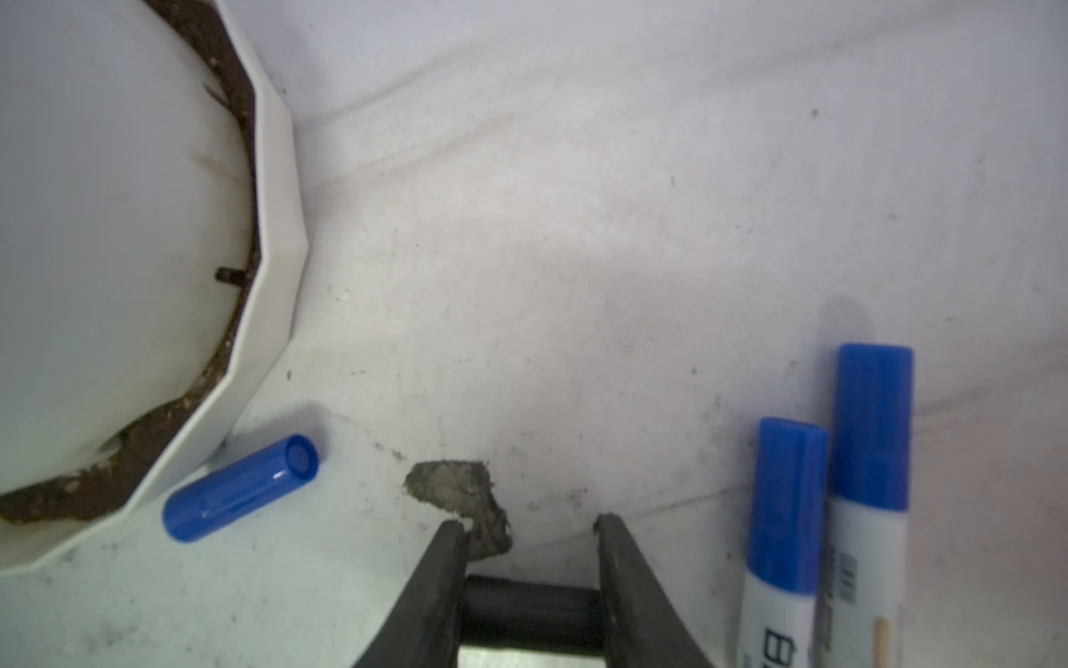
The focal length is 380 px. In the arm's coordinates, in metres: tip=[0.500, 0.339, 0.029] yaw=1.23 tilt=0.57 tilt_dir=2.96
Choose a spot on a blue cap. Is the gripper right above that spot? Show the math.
Blue cap: at (791, 457)
Where the gripper would land: (525, 529)
Gap right in the image: about 0.062 m
Gap up in the image: about 0.021 m
Image right, in the arm's axes = (cos(yaw), sin(yaw)) = (cos(1.23), sin(1.23)) = (0.334, 0.942)
Image up, in the arm's axes = (-sin(yaw), cos(yaw)) = (-0.942, 0.334)
Move = gap right * image right + gap up * image up = 0.062 * (0.334, 0.942) + 0.021 * (-0.942, 0.334) = (0.001, 0.065) m
New position = tip + move = (0.500, 0.339) + (0.001, 0.065) = (0.501, 0.404) m
Length of the move = sqrt(0.001^2 + 0.065^2) = 0.065 m
Lined up (within 0.02 m)? 0.065 >= 0.02, so no
